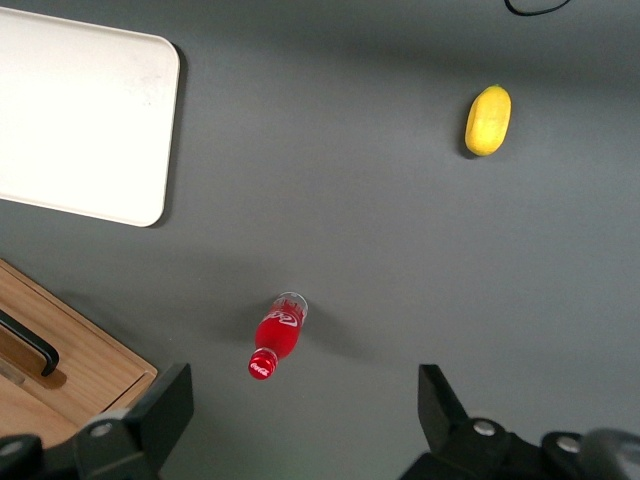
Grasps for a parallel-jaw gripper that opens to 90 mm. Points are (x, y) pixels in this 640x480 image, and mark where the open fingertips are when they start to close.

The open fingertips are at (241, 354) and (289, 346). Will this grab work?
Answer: Yes

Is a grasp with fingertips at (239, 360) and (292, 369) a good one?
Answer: Yes

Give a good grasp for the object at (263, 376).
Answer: [[246, 347], [286, 364]]

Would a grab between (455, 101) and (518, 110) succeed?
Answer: Yes

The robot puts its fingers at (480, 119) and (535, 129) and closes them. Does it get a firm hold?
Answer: No

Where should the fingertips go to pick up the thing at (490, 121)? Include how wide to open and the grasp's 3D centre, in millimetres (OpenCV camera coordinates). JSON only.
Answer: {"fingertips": [[463, 96], [508, 141]], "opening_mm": 86, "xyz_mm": [215, -162, 511]}

